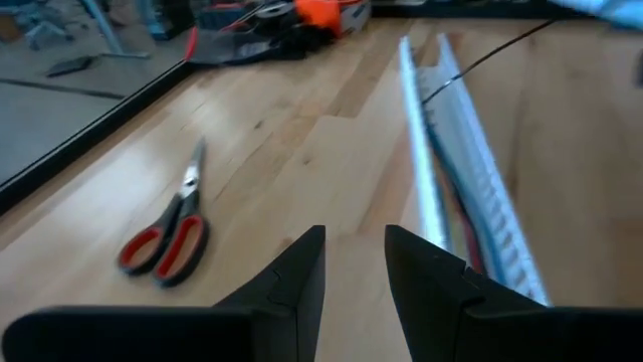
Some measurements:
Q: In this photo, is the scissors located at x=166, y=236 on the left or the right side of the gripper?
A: left
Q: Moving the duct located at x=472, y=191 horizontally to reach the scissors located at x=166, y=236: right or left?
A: left
